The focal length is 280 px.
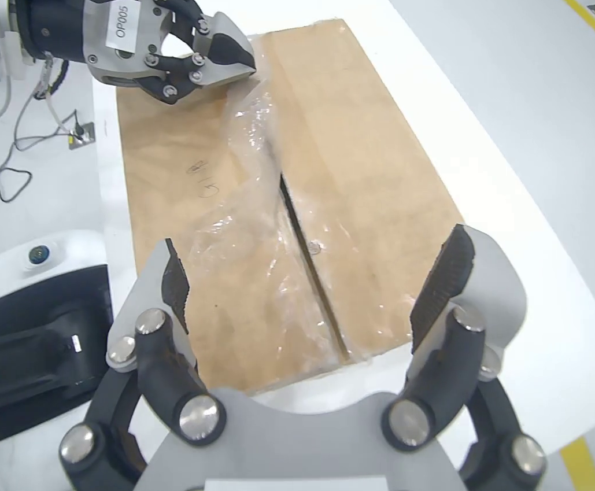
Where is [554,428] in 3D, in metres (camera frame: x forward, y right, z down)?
(0.291, 0.298, 0.215)

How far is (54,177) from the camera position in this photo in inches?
43.97

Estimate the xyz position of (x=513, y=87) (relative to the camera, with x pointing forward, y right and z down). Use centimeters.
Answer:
(116.7, 100.9, -73.8)

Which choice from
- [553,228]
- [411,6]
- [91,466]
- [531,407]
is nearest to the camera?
[91,466]

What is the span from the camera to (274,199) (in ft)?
0.692

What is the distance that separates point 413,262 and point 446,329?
5.08 inches

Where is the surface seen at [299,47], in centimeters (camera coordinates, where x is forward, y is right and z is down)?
(26.1, 0.0, -19.6)

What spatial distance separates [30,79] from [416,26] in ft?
6.458

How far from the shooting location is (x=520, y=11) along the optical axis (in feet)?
4.284

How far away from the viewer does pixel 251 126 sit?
0.759ft

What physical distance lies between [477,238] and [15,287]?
91.4cm

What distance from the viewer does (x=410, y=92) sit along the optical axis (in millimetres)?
431

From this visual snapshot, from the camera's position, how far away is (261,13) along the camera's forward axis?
50.6 cm

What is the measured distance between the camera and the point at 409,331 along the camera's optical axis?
0.178 meters

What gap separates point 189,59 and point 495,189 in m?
0.408

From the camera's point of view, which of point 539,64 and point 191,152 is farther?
point 539,64

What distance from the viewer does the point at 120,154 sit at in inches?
16.85

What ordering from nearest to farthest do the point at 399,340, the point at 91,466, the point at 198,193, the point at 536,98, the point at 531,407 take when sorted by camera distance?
the point at 91,466, the point at 399,340, the point at 198,193, the point at 531,407, the point at 536,98

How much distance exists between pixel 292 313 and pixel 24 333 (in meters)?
0.858

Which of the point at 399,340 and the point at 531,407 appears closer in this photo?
the point at 399,340

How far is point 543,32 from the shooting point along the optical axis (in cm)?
125.9

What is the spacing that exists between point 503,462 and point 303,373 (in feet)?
0.407
